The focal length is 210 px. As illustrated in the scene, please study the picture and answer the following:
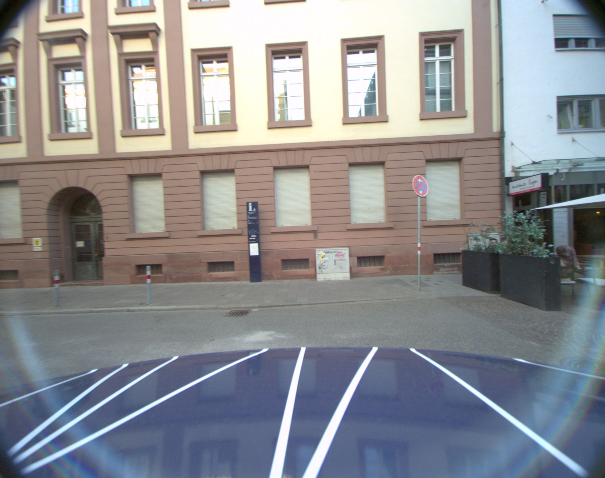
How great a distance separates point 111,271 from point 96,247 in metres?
1.64

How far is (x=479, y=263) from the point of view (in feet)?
17.5

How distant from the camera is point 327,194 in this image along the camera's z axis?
7482 millimetres

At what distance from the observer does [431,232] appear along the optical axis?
7.43m

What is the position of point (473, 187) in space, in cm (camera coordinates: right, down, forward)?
(590, -187, 737)

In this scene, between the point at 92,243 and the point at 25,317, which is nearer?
the point at 25,317

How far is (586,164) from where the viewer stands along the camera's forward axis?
726 centimetres

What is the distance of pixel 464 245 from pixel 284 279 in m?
6.41

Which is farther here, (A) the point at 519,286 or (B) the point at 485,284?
(B) the point at 485,284

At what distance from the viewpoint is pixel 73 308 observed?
5920 mm

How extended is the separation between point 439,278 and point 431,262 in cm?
60

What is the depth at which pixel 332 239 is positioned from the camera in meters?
7.58

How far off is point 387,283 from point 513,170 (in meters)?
5.88

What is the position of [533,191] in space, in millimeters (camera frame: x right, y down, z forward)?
(7016, -1510, 6485)

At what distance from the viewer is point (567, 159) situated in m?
7.29

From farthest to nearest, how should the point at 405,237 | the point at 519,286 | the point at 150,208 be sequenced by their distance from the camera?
1. the point at 150,208
2. the point at 405,237
3. the point at 519,286

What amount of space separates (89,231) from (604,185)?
20.2 metres

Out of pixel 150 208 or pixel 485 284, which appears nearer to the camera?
pixel 485 284

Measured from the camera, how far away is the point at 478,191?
735 centimetres

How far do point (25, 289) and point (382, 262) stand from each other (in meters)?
13.3

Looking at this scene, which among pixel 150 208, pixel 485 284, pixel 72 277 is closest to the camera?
pixel 485 284

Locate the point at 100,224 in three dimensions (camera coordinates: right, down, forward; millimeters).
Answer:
(-7441, -613, 7785)

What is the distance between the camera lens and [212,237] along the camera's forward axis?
25.0 feet
